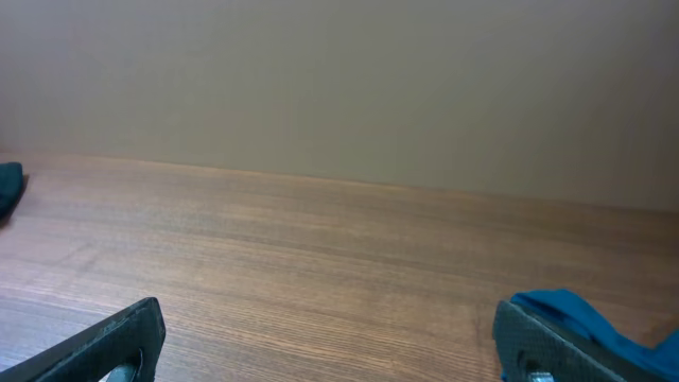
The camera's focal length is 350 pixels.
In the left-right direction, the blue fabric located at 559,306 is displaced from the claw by 8.2 inches to the right.
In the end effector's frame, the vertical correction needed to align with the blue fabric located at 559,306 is 6.4 inches down.
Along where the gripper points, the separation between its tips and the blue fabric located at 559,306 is 6.9 inches.
